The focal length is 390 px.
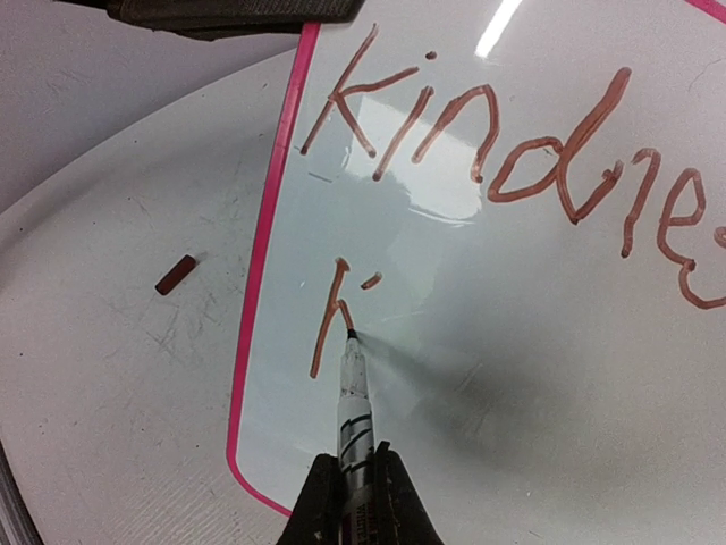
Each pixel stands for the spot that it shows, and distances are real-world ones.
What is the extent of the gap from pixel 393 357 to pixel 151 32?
0.576 m

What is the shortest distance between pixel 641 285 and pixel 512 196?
0.050 m

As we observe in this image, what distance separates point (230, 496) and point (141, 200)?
324 mm

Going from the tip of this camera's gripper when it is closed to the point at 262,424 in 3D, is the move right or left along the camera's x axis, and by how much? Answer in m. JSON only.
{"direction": "left", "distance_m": 0.046}

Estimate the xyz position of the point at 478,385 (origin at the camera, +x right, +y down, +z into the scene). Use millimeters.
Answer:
(43, 39, 128)

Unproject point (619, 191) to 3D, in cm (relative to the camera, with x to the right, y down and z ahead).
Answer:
(7.8, -2.4, 9.5)

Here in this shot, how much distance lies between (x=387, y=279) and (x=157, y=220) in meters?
0.324

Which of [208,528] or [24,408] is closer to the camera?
[208,528]

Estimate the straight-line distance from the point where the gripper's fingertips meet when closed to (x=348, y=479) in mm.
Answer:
17

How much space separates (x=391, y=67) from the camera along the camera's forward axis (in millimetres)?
111

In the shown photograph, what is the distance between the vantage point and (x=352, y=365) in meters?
0.127

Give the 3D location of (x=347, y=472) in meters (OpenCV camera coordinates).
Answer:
(-0.001, 0.045, 0.081)

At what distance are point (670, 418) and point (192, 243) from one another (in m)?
0.370

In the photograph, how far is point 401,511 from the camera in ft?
0.214

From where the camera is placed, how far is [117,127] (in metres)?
0.498

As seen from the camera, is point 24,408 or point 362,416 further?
point 24,408

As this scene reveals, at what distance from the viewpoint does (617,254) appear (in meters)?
0.100

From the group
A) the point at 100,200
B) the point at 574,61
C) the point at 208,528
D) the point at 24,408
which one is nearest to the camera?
the point at 574,61

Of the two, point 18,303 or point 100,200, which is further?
point 100,200

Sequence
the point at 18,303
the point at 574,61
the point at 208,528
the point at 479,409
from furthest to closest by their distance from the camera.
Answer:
the point at 18,303 > the point at 208,528 > the point at 479,409 > the point at 574,61

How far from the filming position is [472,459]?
137 mm

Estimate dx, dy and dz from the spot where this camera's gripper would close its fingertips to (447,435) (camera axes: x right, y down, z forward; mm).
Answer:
(33, 11, 44)

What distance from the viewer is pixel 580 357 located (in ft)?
0.366

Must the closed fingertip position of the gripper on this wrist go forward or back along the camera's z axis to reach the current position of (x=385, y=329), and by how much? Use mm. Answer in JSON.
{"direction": "forward", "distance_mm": 42}

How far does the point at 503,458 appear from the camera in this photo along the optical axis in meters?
0.131

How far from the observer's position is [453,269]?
121 mm

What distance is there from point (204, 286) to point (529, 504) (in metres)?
0.284
